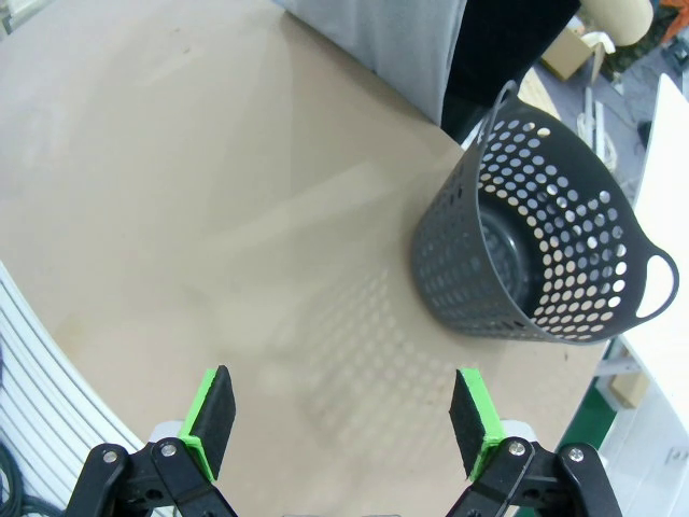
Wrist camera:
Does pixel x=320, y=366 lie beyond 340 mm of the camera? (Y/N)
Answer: Y
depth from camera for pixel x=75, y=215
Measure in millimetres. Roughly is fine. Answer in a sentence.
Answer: From the look of it, pixel x=75, y=215 is 409 mm from the camera.
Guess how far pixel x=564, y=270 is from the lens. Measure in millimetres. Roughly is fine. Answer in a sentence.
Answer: Measured from the camera, pixel x=564, y=270 is 482 mm away.
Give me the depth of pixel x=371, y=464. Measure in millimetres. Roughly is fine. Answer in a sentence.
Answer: Pixel x=371, y=464 is at a depth of 426 mm.
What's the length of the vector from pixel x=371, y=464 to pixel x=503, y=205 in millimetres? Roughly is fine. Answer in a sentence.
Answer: The 3D distance between pixel x=371, y=464 and pixel x=503, y=205 comes to 394 mm.
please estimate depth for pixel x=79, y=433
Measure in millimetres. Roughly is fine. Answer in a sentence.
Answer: The camera sees pixel x=79, y=433 at a depth of 350 mm.
